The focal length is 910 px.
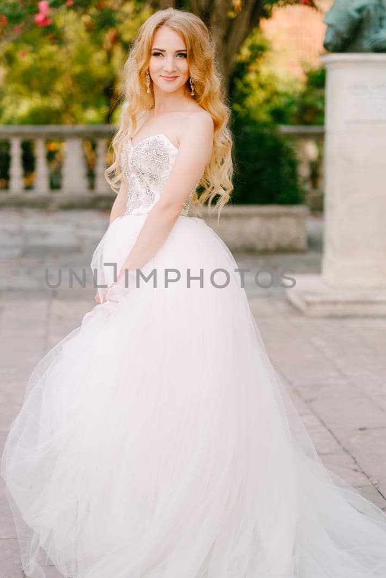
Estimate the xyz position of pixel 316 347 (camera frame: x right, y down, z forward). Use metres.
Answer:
(0.85, 0.40, 6.25)

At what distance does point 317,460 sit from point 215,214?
633 centimetres

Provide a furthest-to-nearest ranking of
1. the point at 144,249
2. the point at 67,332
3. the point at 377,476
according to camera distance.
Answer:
1. the point at 67,332
2. the point at 377,476
3. the point at 144,249

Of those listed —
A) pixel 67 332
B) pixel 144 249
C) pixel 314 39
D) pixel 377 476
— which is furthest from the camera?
pixel 314 39

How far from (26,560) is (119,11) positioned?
20.8 feet

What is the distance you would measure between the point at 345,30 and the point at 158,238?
4.58 m

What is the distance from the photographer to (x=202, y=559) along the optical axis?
9.02 ft

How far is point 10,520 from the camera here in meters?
3.57

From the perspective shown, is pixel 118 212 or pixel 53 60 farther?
pixel 53 60

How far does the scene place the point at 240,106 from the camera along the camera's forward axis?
10996mm

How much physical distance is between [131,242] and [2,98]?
2189cm

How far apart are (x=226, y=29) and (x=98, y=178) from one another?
3.93 metres

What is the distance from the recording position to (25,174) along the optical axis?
49.7ft

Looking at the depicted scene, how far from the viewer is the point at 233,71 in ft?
36.7

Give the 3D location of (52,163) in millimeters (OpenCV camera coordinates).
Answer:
(-2343, -2094, 14967)

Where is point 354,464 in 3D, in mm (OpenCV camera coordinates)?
(736, 800, 4163)

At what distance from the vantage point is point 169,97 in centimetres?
299

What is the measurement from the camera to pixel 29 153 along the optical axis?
47.5 feet

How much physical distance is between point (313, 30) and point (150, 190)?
24.4 metres

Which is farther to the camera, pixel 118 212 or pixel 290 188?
pixel 290 188

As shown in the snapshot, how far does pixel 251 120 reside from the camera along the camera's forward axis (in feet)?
35.8

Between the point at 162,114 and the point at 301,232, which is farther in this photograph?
the point at 301,232

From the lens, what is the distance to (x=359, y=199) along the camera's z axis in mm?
7087
